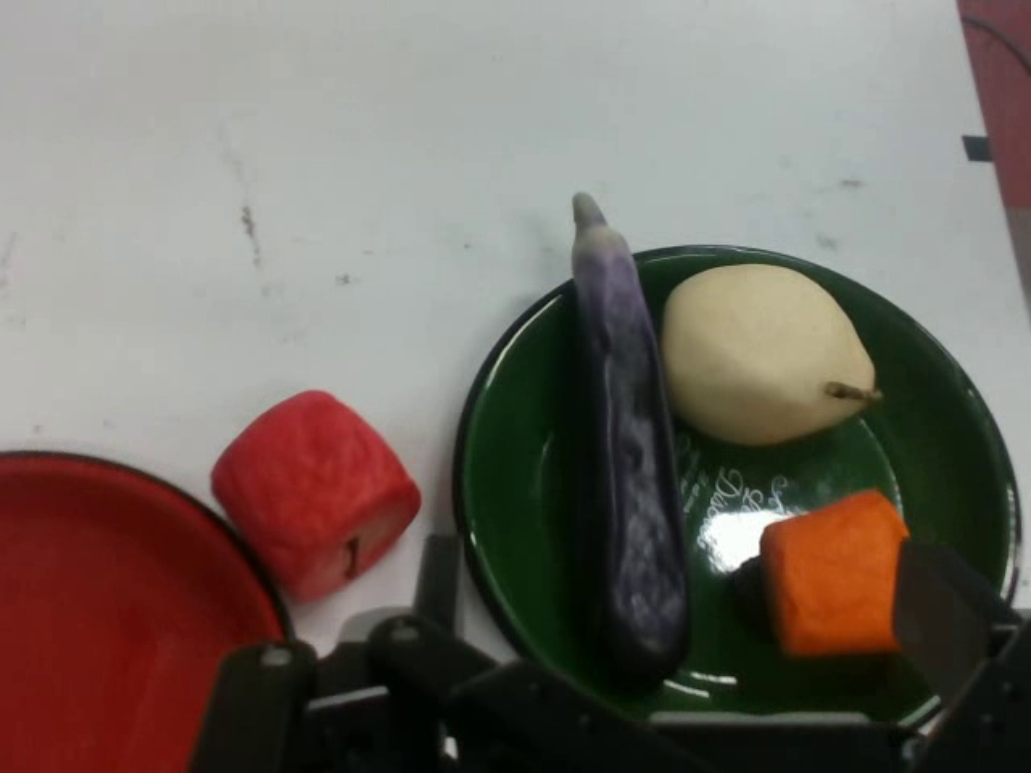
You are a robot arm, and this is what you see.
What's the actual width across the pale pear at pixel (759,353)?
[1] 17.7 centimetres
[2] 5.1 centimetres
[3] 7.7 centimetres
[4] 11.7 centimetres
3
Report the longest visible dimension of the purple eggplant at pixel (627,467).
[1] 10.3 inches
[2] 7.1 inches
2
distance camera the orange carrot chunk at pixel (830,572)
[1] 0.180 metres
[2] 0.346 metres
2
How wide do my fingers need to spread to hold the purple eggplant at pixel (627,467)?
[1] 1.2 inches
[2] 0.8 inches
1
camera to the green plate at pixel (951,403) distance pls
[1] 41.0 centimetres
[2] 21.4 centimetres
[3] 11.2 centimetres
1
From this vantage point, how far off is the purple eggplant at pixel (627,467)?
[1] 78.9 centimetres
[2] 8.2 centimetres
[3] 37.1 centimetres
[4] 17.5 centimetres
3
